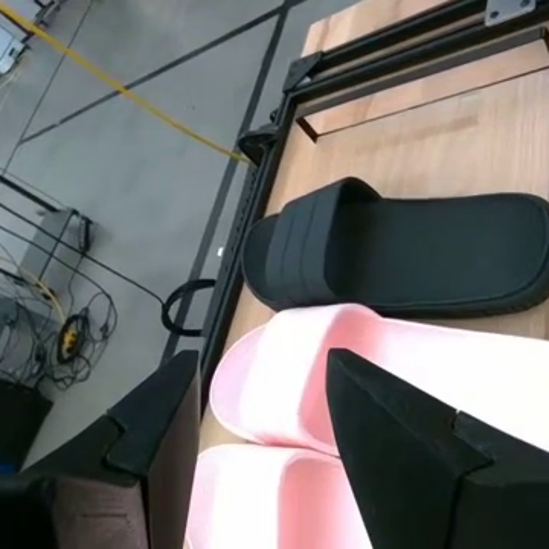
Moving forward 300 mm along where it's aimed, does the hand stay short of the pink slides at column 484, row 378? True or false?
False

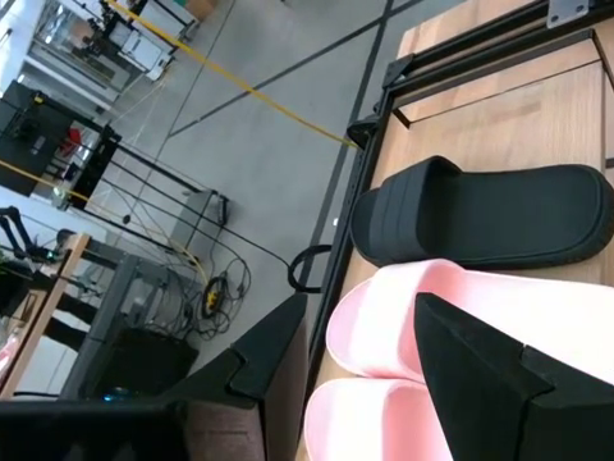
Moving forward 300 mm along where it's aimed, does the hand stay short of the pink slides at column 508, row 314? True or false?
False

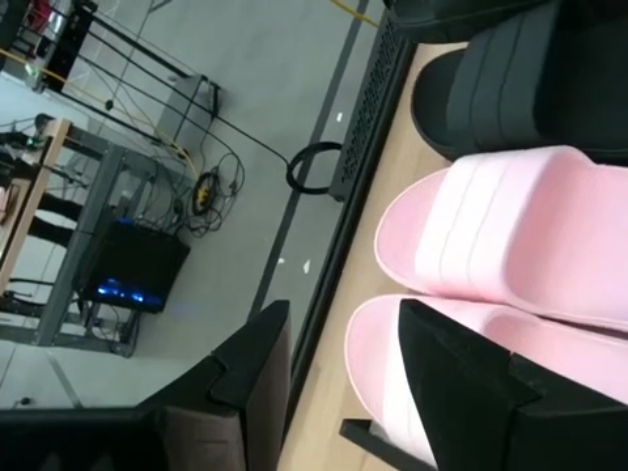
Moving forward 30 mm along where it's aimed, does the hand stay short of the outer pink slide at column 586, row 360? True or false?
True

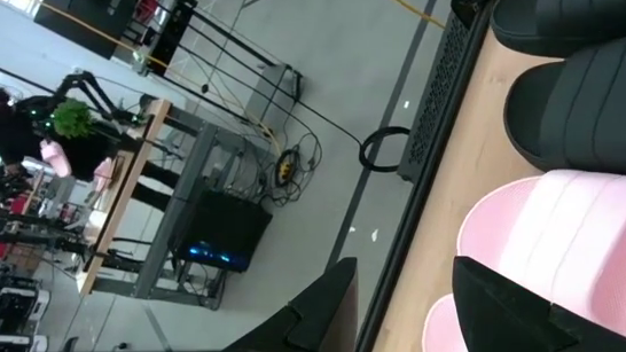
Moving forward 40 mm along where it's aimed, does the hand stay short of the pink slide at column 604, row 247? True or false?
True

